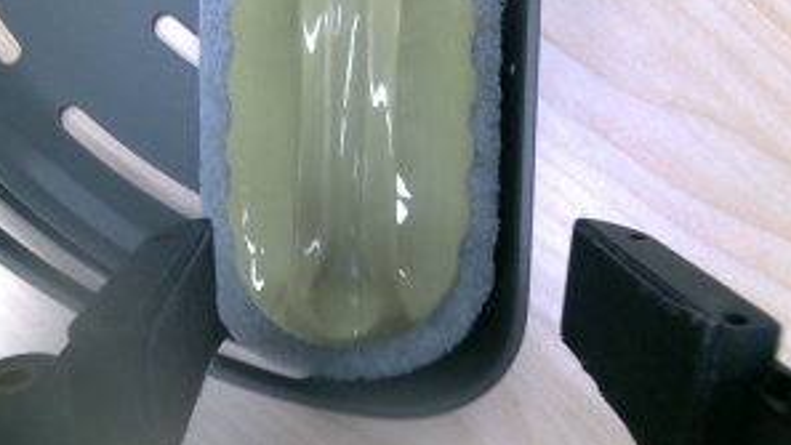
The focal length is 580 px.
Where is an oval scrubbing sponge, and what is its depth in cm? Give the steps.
Location: (371, 361)
Opposite edges: (201, 141), (496, 141)
Apparent span = 496 − 201 = 295 px
Physical span ≈ 7.7 cm
Distance from the camera = focal length × physical span / apparent span = 580 × 7.7 / 295 = 15.1 cm
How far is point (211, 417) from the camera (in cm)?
18.3
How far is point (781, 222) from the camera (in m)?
0.175
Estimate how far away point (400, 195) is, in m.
0.138
